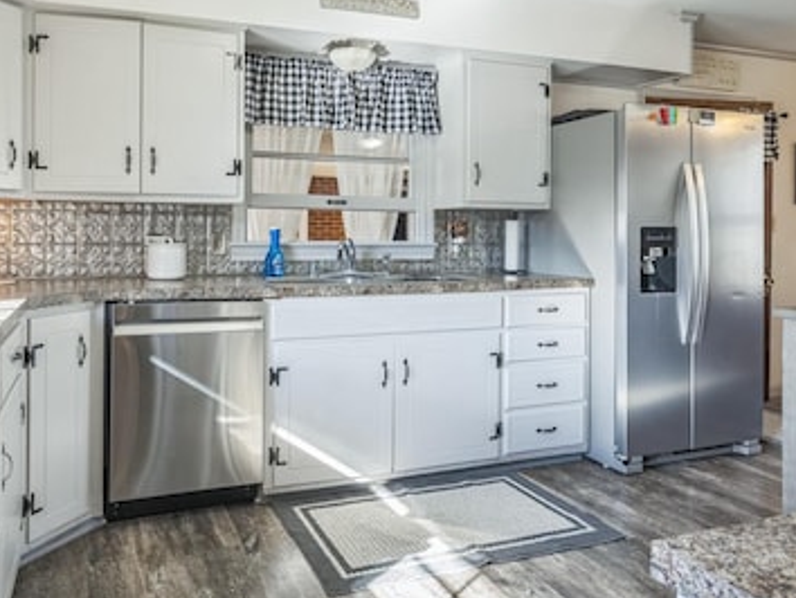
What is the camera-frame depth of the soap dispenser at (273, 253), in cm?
333.0
